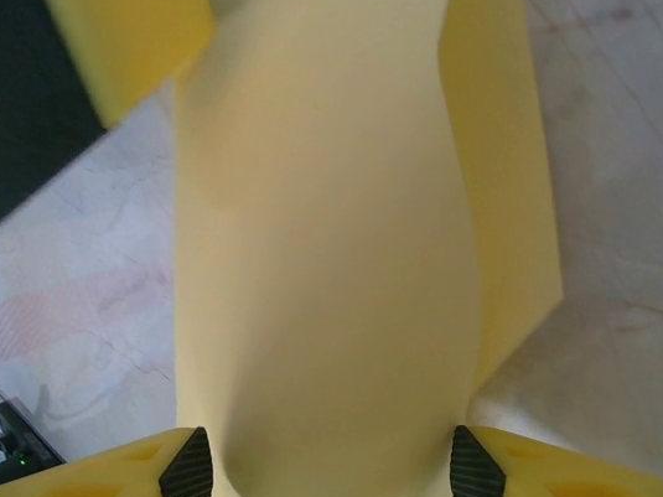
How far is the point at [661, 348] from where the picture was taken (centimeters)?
Maybe 7.9 cm.
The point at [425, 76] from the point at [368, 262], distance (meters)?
Roughly 0.038 m.
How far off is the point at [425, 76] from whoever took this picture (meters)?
The depth is 0.091 m.
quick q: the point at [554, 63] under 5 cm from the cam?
no
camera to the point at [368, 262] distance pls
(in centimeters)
That's 10.3 cm.
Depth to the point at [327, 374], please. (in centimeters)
About 10.9 cm from the camera.
